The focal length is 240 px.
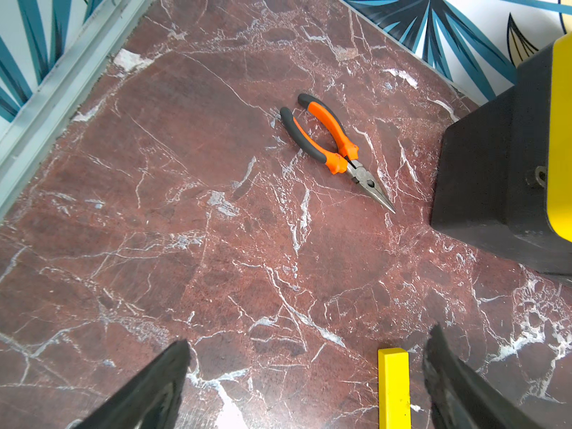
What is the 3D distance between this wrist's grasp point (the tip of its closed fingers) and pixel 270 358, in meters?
0.16

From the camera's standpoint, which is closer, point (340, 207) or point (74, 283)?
point (74, 283)

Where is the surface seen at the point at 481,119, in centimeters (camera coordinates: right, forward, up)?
(22.6, 25.7, 10.3)

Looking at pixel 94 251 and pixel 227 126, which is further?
pixel 227 126

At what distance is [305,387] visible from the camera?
0.24 m

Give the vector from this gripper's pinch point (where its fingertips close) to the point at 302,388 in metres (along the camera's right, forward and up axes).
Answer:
(0.010, 0.141, -0.110)

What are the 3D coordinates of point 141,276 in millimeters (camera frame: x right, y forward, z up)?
(-124, 220, -50)

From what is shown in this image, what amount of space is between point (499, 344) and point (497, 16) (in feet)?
1.29

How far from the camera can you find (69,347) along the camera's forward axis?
0.666 ft

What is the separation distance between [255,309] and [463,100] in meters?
0.40

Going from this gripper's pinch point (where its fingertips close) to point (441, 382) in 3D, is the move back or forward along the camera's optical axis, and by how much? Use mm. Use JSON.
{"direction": "back", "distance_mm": 17}

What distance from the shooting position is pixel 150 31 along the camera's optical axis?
250mm

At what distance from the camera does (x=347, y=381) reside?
247 mm

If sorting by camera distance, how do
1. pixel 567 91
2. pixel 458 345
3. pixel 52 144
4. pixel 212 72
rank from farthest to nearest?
pixel 458 345 > pixel 212 72 > pixel 52 144 > pixel 567 91

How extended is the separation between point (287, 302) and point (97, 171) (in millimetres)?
205

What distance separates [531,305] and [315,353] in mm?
333

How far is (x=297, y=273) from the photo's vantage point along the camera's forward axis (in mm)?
250

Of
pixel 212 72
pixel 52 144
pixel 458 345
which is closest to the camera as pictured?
pixel 52 144

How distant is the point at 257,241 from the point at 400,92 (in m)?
0.27

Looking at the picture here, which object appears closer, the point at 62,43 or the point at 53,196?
the point at 53,196

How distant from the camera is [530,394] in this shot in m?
0.30

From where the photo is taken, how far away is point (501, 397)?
0.198 ft

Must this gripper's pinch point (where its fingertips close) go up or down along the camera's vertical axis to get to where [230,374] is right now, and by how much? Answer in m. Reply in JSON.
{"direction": "down", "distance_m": 0.087}

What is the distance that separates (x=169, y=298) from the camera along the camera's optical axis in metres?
0.22

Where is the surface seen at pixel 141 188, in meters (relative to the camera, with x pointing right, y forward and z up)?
(-0.129, 0.229, 0.022)

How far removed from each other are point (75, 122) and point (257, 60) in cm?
18.1

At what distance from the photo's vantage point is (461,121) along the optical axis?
0.29m
